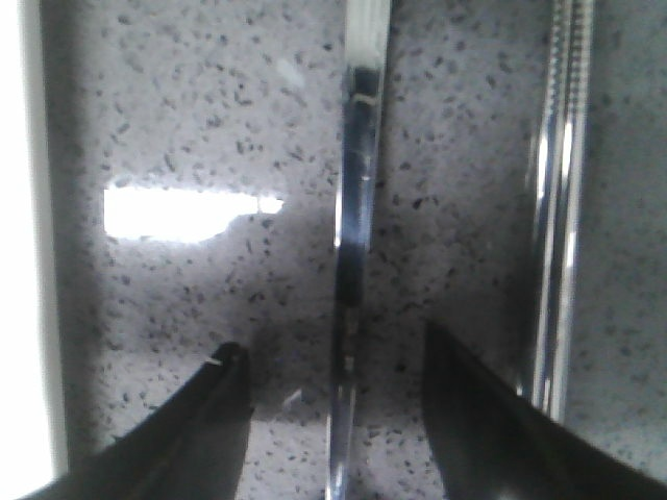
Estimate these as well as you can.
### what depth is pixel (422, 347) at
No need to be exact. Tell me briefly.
It's roughly 124 millimetres from the lens.

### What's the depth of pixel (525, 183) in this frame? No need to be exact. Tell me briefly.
About 113 millimetres.

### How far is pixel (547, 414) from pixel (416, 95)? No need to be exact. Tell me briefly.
My estimate is 84 millimetres.

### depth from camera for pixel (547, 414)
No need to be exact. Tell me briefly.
About 128 millimetres.

